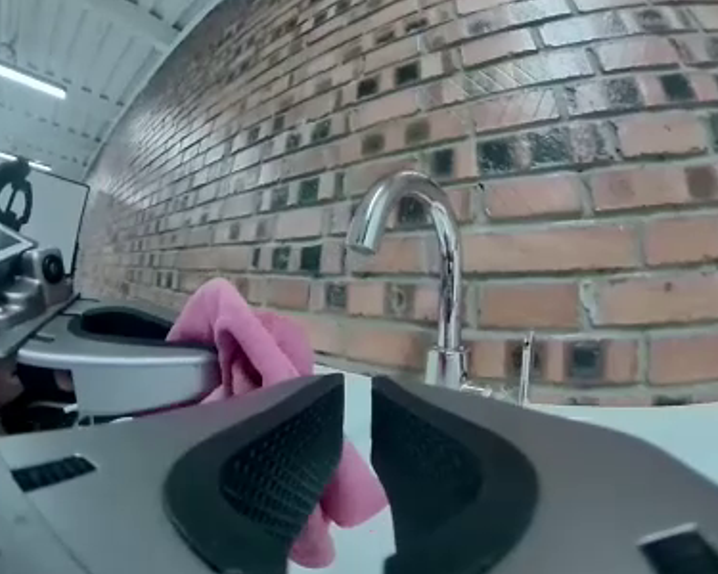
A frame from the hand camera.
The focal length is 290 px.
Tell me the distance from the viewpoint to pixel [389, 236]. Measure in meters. 0.399 m
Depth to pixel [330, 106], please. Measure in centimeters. 47.7 cm
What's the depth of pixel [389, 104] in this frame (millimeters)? 406 mm
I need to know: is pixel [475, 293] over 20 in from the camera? no
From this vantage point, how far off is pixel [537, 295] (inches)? 11.6 in
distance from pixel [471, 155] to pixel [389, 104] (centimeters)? 17.6 cm
